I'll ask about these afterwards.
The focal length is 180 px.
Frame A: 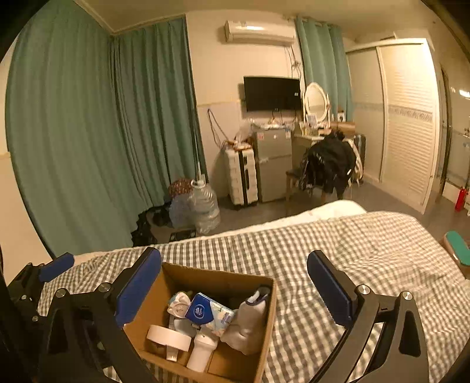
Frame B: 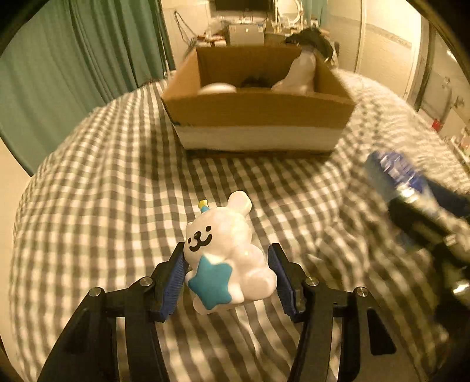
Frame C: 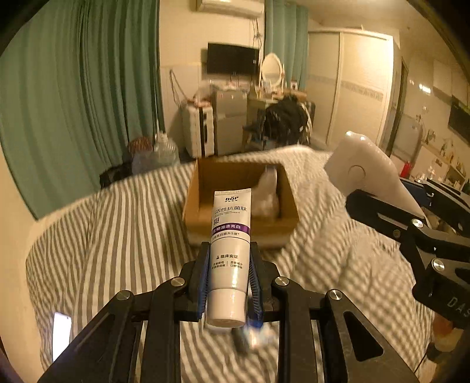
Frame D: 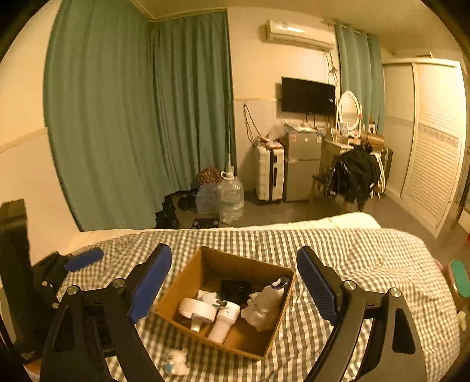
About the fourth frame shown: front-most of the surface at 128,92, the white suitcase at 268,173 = the surface at 128,92
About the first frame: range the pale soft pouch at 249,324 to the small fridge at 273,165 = 173 centimetres
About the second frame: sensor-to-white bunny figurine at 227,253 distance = 9 centimetres
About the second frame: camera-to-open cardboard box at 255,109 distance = 16 centimetres
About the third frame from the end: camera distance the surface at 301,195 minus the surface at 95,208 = 6 centimetres
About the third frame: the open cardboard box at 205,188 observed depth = 45 centimetres
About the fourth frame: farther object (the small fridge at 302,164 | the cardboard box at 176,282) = the small fridge
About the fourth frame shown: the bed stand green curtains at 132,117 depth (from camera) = 131 centimetres
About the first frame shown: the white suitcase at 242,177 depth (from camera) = 178 centimetres
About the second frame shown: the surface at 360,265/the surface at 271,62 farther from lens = the surface at 271,62
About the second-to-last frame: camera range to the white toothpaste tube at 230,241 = 10 centimetres
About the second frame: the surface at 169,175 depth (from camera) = 20 centimetres
